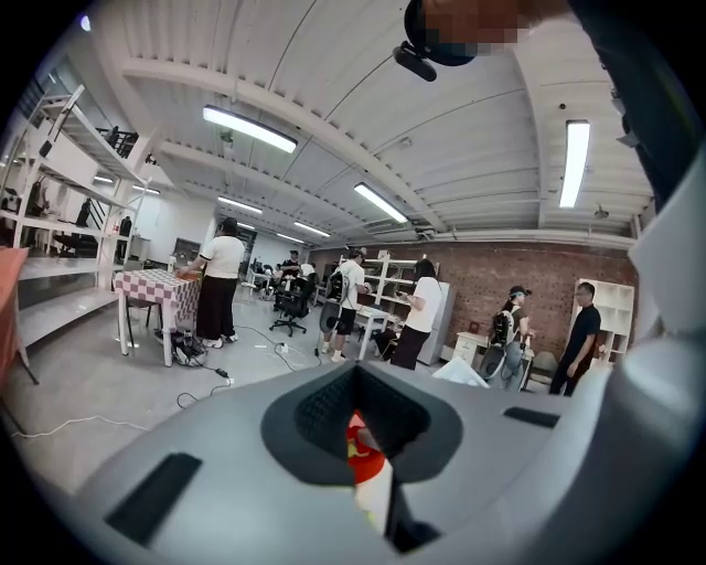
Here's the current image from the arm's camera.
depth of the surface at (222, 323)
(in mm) It's roughly 1640mm from the lens.
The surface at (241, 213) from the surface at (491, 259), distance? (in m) About 6.56m apart.
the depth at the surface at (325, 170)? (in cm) It's about 238cm away.
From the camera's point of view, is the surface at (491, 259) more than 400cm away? No.
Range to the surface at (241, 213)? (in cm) About 441cm from the camera.
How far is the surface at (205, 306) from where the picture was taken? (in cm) Somewhere near 143cm.
